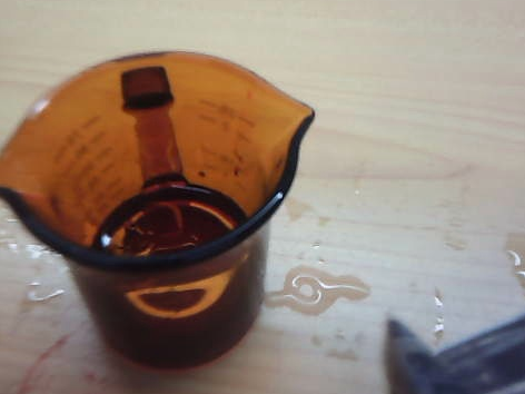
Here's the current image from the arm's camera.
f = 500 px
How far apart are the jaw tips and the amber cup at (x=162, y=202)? 6.0 centimeters.
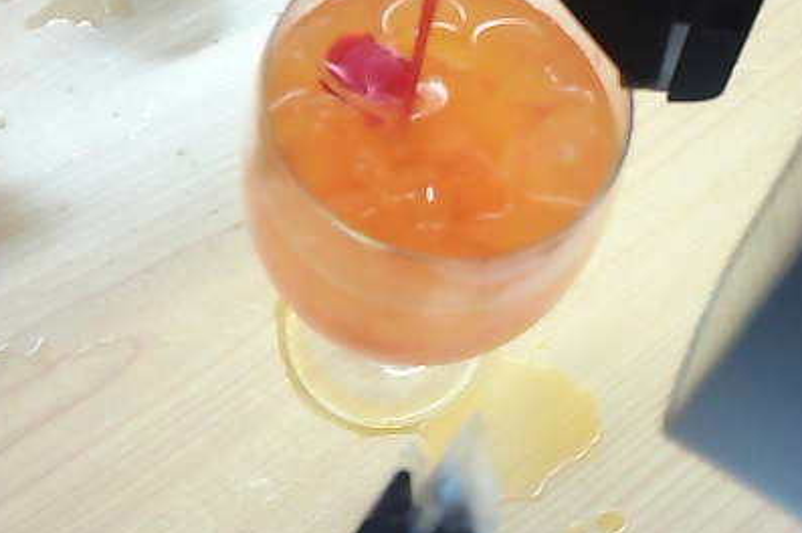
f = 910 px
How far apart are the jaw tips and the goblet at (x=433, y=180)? 7.4 centimeters.
